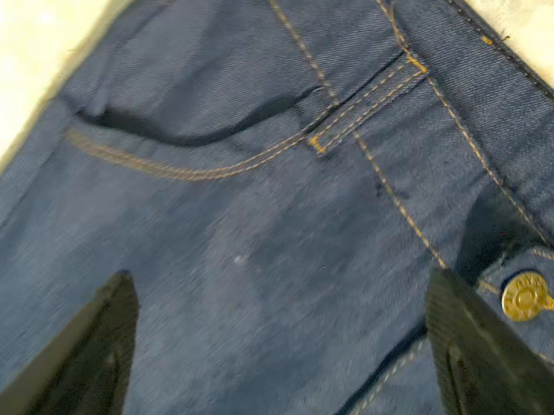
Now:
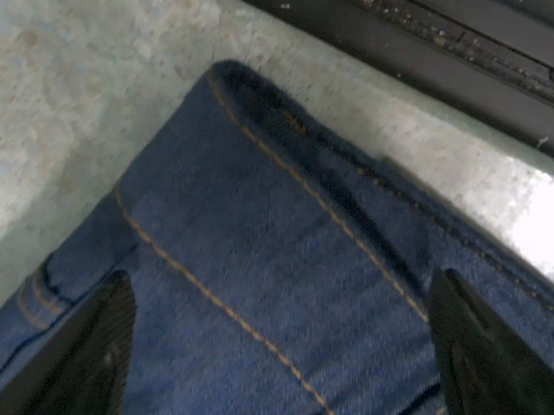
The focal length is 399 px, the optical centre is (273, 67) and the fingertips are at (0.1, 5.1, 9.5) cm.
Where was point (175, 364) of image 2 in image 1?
[237, 36]
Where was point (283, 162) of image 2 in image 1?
out of view
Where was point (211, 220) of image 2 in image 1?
out of view
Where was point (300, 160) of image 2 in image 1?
out of view
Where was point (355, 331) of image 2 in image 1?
[347, 28]
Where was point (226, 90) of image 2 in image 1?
out of view
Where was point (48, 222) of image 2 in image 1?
out of view
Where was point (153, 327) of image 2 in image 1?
[226, 11]
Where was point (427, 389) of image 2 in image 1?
[385, 64]
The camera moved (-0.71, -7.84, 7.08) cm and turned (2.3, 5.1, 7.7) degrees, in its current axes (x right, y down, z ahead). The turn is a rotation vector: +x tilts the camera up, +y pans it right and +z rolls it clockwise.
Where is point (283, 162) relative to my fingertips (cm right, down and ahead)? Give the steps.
Match in image 1: out of view, so can't triangulate
Depth by eye ≈ 10.1 cm
Right of the camera ≈ 0.3 cm
Down from the camera ≈ 2.2 cm
Offset = (right, down, depth) - fingertips = (0.3, 2.2, 10.1) - (0.1, 5.1, 9.5) = (0.2, -2.9, 0.6) cm
Between the fingers? no
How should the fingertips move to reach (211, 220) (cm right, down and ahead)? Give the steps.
Match in image 1: out of view, so can't triangulate
Depth by eye ≈ 10.6 cm
Right of the camera ≈ -1.7 cm
Down from the camera ≈ 3.8 cm
Offset = (right, down, depth) - fingertips = (-1.7, 3.8, 10.6) - (0.1, 5.1, 9.5) = (-1.8, -1.3, 1.1) cm
Between the fingers? no
